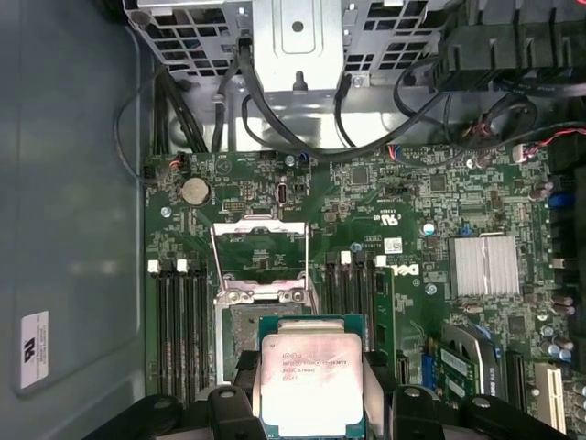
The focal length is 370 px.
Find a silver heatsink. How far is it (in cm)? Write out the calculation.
Location: (487, 266)
Edges: (449, 270), (518, 264)
Size in the image = sqrt((518 - 449)**2 + (270 - 264)**2) = 69 px
Real size ~ 4.7 cm
Depth = focal length * real size / size in the image = 370 * 4.7 / 69 = 25.2 cm
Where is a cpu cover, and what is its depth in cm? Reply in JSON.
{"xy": [258, 248], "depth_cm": 27.0}
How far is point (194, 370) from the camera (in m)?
0.26
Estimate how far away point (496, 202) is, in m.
0.27
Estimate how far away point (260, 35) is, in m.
0.20
